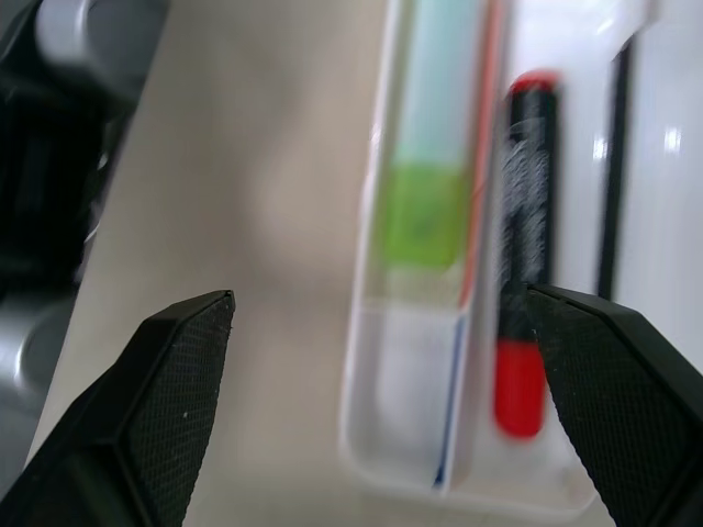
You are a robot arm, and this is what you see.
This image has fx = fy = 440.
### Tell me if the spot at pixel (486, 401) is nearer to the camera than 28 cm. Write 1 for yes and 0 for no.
1

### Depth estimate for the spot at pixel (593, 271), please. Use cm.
Its depth is about 16 cm.

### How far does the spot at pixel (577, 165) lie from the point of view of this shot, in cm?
The depth is 17 cm.

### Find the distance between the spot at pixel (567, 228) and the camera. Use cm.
Around 17 cm.

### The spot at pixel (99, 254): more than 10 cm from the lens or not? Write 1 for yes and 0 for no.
1

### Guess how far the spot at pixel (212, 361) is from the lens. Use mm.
Approximately 88 mm.

